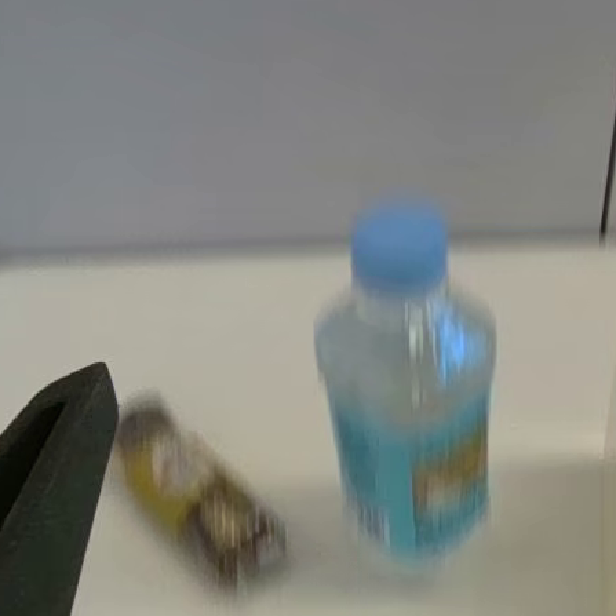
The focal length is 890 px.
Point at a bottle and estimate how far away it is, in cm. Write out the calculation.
Position in the image: (407, 334)
Endpoints: (324, 384), (491, 384)
Size in the image = 491 − 324 = 167 px
Physical size ≈ 6.2 cm
Distance from the camera = focal length × physical size ÷ size in the image = 890 × 6.2 ÷ 167 = 33.0 cm
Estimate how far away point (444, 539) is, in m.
0.389
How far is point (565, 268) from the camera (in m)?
0.549
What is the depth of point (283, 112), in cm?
50.0
